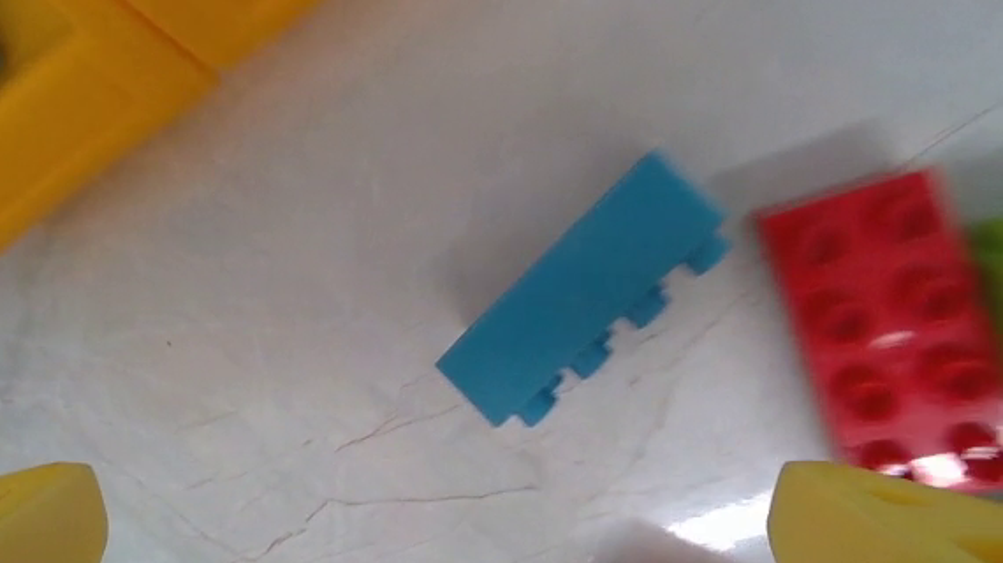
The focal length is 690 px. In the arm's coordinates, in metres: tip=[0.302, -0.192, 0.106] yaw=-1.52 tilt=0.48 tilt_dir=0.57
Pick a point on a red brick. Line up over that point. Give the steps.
Red brick: pixel (889, 324)
Spot straight below the gripper: (500, 393)
Error right in the picture ≈ 0.076 m
Error up in the picture ≈ 0.015 m
Picture right, in the arm's axes = (cos(yaw), sin(yaw)) = (cos(-1.52), sin(-1.52)) = (0.051, -0.999)
Picture up, in the arm's axes = (-sin(yaw), cos(yaw)) = (0.999, 0.051)
Move = error right × picture right + error up × picture up = 0.076 × (0.051, -0.999) + 0.015 × (0.999, 0.051) = (0.019, -0.075) m
Goal = tip + move = (0.302, -0.192) + (0.019, -0.075) = (0.321, -0.267) m
Distance to move = √(0.019² + (-0.075)²) = 0.077 m
Lined up to begin with (within 0.02 m)? 0.077 ≥ 0.02, so no
